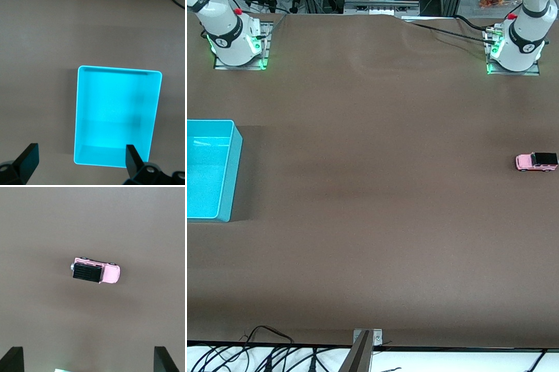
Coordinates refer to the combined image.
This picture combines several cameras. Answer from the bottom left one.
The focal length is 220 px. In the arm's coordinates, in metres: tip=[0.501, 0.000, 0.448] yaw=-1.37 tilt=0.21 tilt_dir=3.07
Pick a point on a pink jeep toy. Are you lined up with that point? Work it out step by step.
Pink jeep toy: at (96, 271)
Where the gripper would land: (108, 242)
Error right in the picture ≈ -0.032 m
Error up in the picture ≈ -0.067 m
Picture right, in the arm's axes = (cos(yaw), sin(yaw)) = (cos(-1.37), sin(-1.37)) = (0.199, -0.980)
Picture up, in the arm's axes = (-sin(yaw), cos(yaw)) = (0.980, 0.199)
Move = error right × picture right + error up × picture up = -0.032 × (0.199, -0.980) + (-0.067) × (0.980, 0.199) = (-0.072, 0.018) m
New position = tip + move = (0.501, 0.000) + (-0.072, 0.018) = (0.429, 0.018) m
Length of the move = √((-0.072)² + 0.018²) = 0.074 m
Lined up (within 0.02 m)? 0.074 ≥ 0.02, so no
